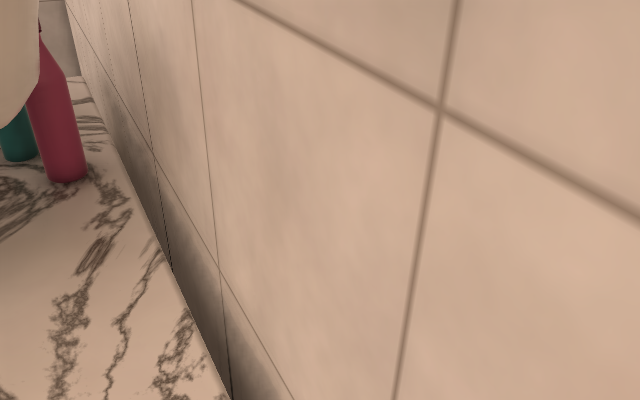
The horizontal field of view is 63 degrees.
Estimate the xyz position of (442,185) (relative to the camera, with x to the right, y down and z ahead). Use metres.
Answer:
(0.044, -0.005, 0.187)

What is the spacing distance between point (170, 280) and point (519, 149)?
1.736ft

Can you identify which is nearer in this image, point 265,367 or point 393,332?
point 393,332

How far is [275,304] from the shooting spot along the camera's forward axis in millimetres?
406

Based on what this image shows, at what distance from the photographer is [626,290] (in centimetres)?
13.2

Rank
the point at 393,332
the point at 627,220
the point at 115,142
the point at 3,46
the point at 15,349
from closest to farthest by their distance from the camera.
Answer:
1. the point at 627,220
2. the point at 393,332
3. the point at 3,46
4. the point at 15,349
5. the point at 115,142

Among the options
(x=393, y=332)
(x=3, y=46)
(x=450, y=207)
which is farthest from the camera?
(x=3, y=46)

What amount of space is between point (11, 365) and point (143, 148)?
1.423ft

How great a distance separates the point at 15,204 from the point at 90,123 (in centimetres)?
28.2

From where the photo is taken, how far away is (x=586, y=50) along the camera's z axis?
126mm

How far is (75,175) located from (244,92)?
1.789ft

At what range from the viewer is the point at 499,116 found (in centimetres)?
15.6

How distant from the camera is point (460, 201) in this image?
0.181 metres

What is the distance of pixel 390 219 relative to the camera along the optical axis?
0.225 m

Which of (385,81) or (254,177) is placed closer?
(385,81)

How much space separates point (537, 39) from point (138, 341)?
0.501 m

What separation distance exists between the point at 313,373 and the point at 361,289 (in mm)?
127

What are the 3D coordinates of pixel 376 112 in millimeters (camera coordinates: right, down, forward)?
(23, -36, 214)

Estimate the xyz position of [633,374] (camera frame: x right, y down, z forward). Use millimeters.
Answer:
(82, 46, 136)

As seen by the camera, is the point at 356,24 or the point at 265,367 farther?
the point at 265,367

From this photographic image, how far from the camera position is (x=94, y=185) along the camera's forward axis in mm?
789

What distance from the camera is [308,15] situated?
9.70 inches

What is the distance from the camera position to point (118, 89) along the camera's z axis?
0.969 m
